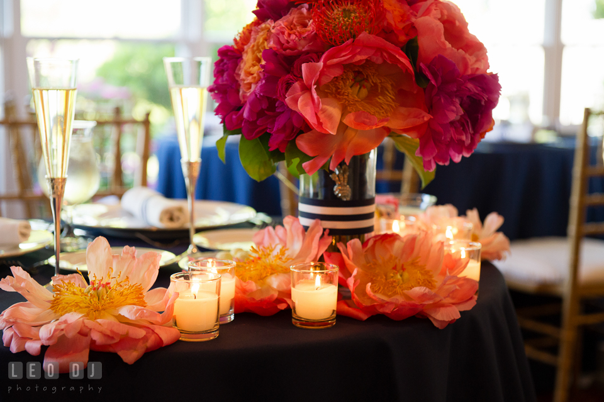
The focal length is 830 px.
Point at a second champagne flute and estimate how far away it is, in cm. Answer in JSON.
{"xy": [190, 119], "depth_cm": 109.2}
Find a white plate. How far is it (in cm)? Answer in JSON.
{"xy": [134, 224], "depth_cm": 129.0}
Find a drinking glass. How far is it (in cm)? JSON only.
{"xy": [53, 125], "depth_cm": 94.8}
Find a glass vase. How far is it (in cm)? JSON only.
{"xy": [341, 199], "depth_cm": 97.3}
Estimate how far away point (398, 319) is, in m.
0.89
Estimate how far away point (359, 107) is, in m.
0.89
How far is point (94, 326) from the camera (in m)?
0.80
